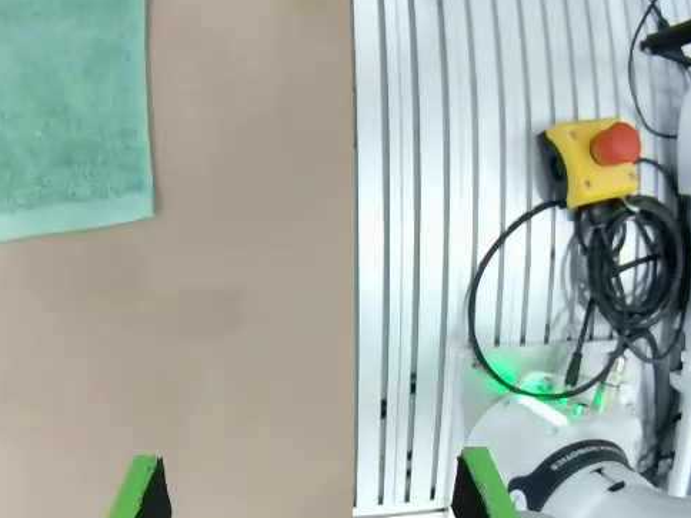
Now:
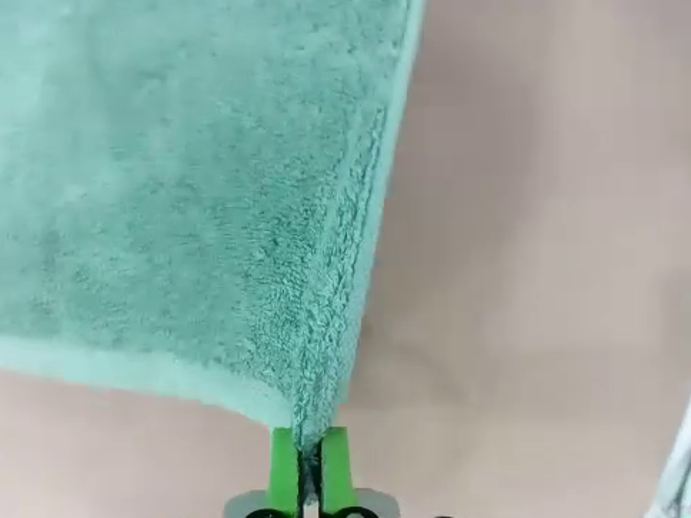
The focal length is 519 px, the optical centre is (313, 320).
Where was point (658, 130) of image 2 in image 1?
[276, 2]
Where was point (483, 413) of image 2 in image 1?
[191, 196]
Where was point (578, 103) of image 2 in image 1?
[218, 1]
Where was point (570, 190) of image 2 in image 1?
[218, 48]
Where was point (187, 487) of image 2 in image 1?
[17, 296]
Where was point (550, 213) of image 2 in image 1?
[207, 64]
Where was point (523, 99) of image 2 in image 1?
[183, 7]
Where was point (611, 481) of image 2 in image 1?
[310, 241]
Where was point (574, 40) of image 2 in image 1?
out of view
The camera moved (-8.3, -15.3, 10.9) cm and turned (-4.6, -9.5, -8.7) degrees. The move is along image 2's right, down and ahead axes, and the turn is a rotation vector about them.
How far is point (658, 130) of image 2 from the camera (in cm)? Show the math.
Same point in image 1: (276, 2)
Lens distortion: too large to triangulate
Estimated depth ≈ 16.7 cm
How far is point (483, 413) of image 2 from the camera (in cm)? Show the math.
Same point in image 1: (191, 196)
Lens distortion: too large to triangulate
Estimated depth ≈ 21.2 cm
